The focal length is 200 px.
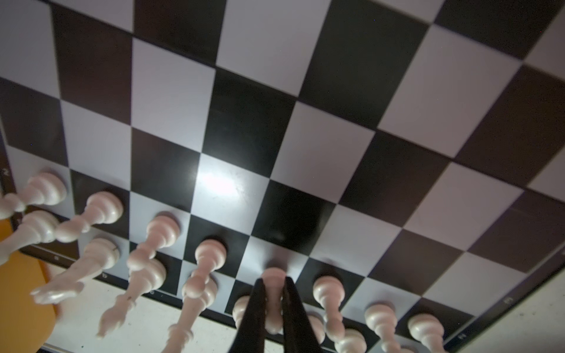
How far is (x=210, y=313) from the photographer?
128 mm

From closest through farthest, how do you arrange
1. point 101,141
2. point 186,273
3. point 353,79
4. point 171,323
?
point 353,79
point 101,141
point 186,273
point 171,323

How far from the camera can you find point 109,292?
0.162m

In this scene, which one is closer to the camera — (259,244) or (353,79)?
(353,79)

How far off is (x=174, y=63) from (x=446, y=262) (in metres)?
0.143

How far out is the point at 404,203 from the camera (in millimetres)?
84

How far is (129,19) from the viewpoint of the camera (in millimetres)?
70

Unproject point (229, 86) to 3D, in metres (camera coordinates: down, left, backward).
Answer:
(-0.031, 0.016, -0.074)

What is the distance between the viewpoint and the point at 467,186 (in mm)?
79

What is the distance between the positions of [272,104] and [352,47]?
0.103 ft

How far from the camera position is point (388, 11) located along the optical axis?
0.061m

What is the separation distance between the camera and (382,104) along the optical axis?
0.232 ft

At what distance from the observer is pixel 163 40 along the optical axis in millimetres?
71

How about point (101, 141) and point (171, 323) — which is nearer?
point (101, 141)

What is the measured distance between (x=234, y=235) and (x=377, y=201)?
0.069 m

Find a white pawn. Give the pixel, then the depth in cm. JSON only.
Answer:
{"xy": [273, 275], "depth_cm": 9.6}

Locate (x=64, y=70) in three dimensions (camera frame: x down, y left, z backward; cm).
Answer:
(-4.0, 8.3, -7.9)

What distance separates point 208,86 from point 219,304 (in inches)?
4.60
